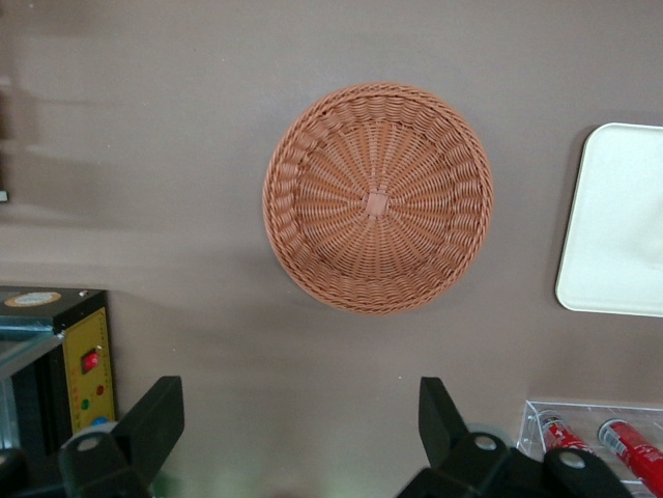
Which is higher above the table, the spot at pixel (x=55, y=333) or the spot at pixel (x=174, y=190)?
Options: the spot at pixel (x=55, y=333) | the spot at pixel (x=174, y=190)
the spot at pixel (x=55, y=333)
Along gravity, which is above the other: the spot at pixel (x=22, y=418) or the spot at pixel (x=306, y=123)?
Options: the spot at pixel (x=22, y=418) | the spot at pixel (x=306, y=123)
the spot at pixel (x=22, y=418)
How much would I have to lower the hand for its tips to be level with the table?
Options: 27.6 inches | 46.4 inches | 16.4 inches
16.4 inches
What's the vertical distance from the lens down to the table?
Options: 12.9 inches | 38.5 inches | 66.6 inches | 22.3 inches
22.3 inches
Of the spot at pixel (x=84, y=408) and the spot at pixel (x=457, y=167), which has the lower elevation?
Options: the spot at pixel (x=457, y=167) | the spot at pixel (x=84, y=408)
the spot at pixel (x=457, y=167)
